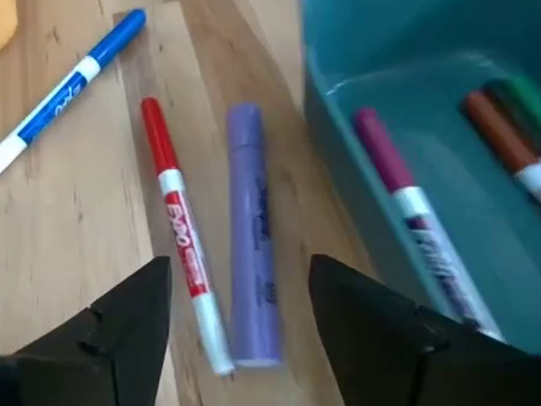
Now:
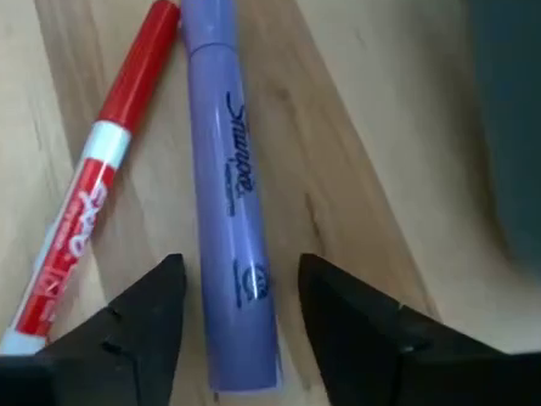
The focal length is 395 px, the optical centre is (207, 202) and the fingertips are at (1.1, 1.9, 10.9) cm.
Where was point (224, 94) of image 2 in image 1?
[253, 177]
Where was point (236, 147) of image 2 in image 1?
[261, 209]
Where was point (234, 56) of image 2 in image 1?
[258, 152]
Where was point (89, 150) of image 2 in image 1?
[162, 190]
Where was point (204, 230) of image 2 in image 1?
[236, 257]
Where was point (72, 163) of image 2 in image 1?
[146, 213]
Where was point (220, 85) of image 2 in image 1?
[250, 170]
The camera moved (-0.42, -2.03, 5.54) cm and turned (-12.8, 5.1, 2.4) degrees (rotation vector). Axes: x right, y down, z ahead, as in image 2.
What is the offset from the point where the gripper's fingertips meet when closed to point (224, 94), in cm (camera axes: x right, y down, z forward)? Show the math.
Match in image 1: (253, 177)
Lens distortion: small
Without the rotation = (253, 177) rotated by (12.8, -5.1, -2.4) degrees = (216, 85)
Parallax in y = 85 - 94 = -9 px, too small to triangulate
Depth by eye ≈ 9.9 cm
Right of the camera = (x - centre x) * depth / focal length = (224 - 207) * 9.9 / 395 = 0.4 cm
Down from the camera = (y - centre y) * depth / focal length = (94 - 202) * 9.9 / 395 = -2.7 cm
From the fingertips = (right, down, depth) - fingertips = (0.4, -2.7, 9.9) - (1.1, 1.9, 10.9) = (-0.7, -4.6, -1.0) cm
Would the fingertips close on that exact spot? no
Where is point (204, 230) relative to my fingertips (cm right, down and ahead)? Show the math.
Match in image 1: (236, 257)
Lens distortion: small
Without the rotation = (236, 257) rotated by (12.8, -5.1, -2.4) degrees = (201, 168)
Parallax in y = 168 - 230 = -62 px
Pixels from centre = 168 - 202 = -34 px
Depth = (focal length * move down - pixels from centre * move ahead) / parallax = (395 * (-2.03) - (-34) * 5.54) / (-62) = (-801.85 - (-188.36)) / (-62) = -613.49 / (-62) = 9.9 cm
Right of the camera = (x - centre x) * depth / focal length = (204 - 207) * 9.9 / 395 = -0.1 cm
Down from the camera = (y - centre y) * depth / focal length = (230 - 202) * 9.9 / 395 = 0.7 cm
From the fingertips = (right, down, depth) - fingertips = (-0.1, 0.7, 9.9) - (1.1, 1.9, 10.9) = (-1.2, -1.2, -1.0) cm
Would the fingertips close on that exact spot? maybe
